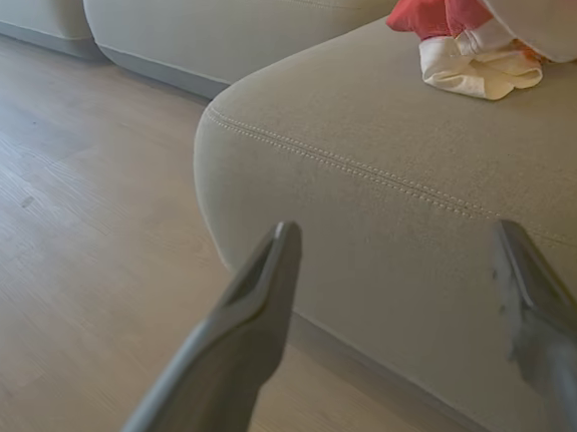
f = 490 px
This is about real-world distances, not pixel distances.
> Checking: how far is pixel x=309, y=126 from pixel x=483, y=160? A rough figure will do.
18 centimeters
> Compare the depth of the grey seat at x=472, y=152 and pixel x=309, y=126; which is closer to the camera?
the grey seat at x=472, y=152
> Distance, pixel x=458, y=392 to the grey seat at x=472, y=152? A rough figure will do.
23 centimeters
